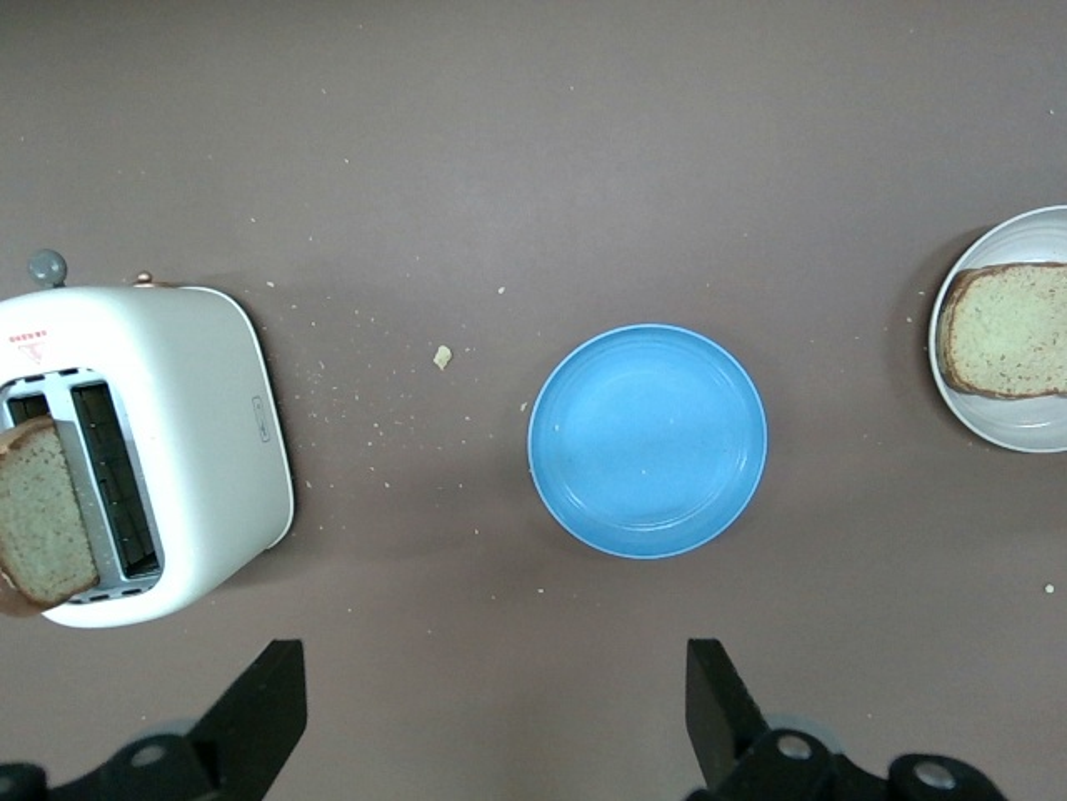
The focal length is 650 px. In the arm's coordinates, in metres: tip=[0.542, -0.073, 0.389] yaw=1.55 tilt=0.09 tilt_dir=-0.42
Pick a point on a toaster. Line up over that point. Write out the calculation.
Toaster: pixel (185, 434)
Where the gripper would land: (542, 403)
Error right in the image ≈ -0.227 m
Error up in the image ≈ 0.006 m (as if seen from straight overhead; perspective puts the point's pixel below the landing spot)
Image right, in the arm's axes = (cos(yaw), sin(yaw)) = (cos(1.55), sin(1.55)) = (0.021, 1.000)
Image up, in the arm's axes = (-sin(yaw), cos(yaw)) = (-1.000, 0.021)
Move = error right · image right + error up · image up = -0.227 · (0.021, 1.000) + 0.006 · (-1.000, 0.021) = (-0.011, -0.227) m
Target = tip + move = (0.542, -0.073) + (-0.011, -0.227) = (0.531, -0.300) m
Length of the move = √((-0.011)² + (-0.227)²) = 0.227 m
Already lined up (within 0.02 m)? 0.227 ≥ 0.02, so no
